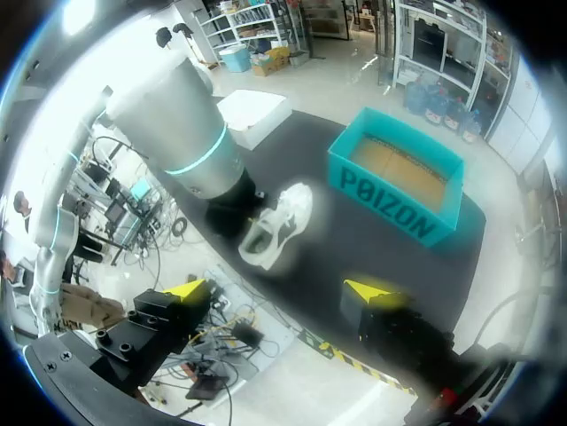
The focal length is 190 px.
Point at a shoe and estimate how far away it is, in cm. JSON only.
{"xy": [278, 225], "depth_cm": 49.4}
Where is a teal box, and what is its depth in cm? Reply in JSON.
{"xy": [399, 208], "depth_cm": 42.2}
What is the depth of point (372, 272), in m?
0.459
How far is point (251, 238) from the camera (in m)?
0.523
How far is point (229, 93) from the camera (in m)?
2.664
